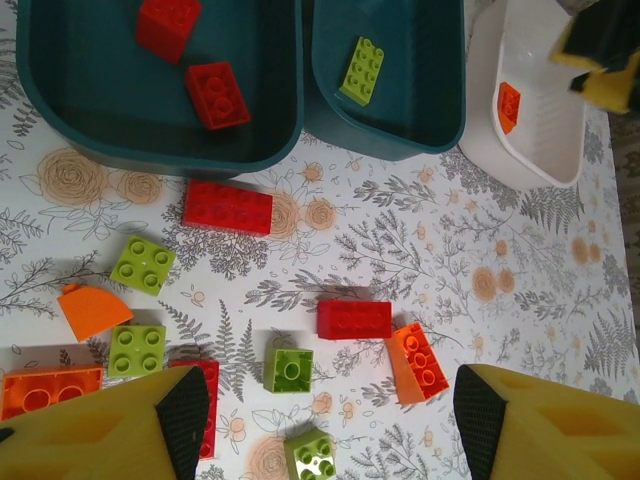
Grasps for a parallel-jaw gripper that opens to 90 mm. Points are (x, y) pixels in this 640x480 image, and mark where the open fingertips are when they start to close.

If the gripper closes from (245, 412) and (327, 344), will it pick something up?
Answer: No

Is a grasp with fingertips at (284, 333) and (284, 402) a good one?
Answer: Yes

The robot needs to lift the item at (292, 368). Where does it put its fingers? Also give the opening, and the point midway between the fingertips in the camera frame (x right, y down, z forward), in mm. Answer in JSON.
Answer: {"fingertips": [[281, 401], [286, 334]], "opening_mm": 51, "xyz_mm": [-31, 100, 306]}

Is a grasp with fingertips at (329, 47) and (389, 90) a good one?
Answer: Yes

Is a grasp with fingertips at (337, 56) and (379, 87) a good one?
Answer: Yes

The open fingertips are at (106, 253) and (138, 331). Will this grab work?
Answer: No

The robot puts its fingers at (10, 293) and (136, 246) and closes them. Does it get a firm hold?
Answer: No

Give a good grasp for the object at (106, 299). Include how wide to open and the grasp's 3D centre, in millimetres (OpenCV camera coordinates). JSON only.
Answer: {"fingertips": [[76, 264], [113, 342]], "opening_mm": 55, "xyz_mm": [-146, 41, 248]}

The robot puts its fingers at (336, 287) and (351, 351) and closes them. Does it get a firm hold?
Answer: Yes

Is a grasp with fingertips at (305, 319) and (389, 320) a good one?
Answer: Yes

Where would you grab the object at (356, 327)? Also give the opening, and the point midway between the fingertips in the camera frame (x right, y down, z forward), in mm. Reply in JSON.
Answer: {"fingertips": [[349, 350], [350, 289]], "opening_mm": 52, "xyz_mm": [23, 69, 342]}

